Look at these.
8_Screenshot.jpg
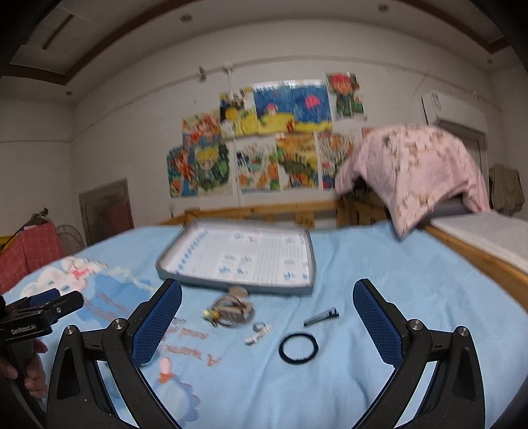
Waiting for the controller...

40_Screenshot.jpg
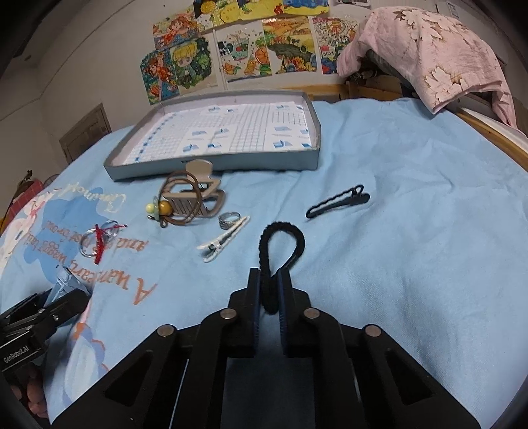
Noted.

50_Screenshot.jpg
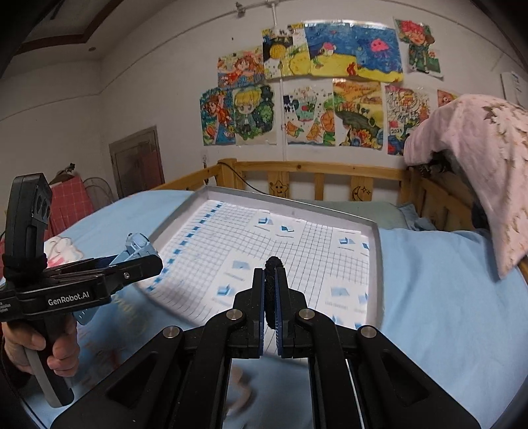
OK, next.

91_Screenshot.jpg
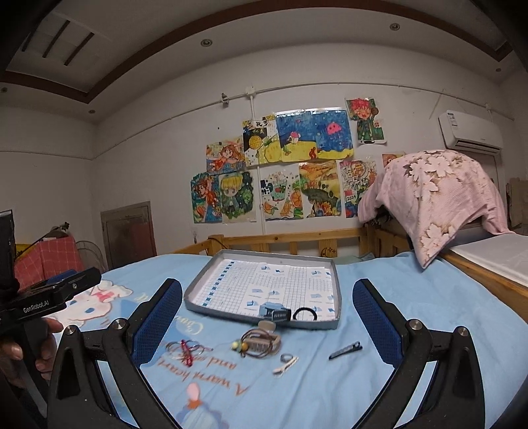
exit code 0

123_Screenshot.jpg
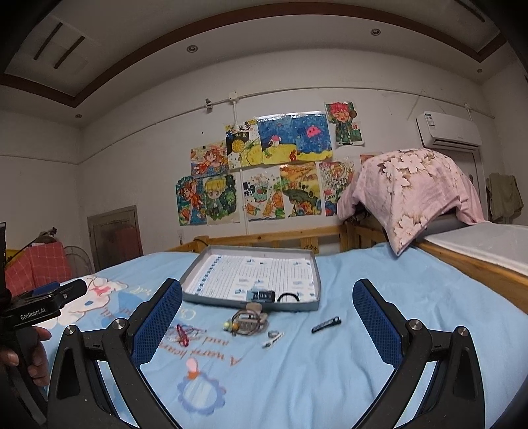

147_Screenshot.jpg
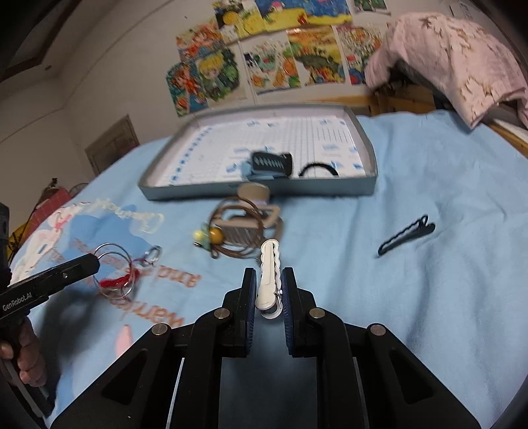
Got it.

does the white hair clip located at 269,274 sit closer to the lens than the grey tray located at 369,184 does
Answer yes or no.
Yes

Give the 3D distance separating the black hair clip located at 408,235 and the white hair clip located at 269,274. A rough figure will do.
Roughly 0.1 m in a straight line.

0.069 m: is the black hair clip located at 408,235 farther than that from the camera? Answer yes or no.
Yes

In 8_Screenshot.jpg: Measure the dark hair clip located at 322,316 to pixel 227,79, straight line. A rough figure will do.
Roughly 1.5 m.

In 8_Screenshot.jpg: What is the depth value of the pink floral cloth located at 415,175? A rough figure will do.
It's 0.5 m away.

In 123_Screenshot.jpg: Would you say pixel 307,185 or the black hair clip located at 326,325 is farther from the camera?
The more distant is pixel 307,185.

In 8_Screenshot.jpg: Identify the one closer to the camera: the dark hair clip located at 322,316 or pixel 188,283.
The dark hair clip located at 322,316.

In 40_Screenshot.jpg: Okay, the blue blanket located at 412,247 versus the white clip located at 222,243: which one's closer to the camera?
The blue blanket is in front.

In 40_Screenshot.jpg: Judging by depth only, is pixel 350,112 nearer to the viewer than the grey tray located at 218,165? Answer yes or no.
No

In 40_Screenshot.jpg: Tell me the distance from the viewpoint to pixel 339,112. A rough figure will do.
It's 0.3 m away.

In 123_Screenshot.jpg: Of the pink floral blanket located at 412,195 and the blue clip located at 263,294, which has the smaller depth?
The blue clip is closer.

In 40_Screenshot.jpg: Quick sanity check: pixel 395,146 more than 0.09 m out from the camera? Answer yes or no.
Yes

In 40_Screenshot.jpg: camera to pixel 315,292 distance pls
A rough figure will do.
That's 0.1 m.

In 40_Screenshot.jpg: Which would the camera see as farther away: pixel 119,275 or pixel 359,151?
That would be pixel 359,151.

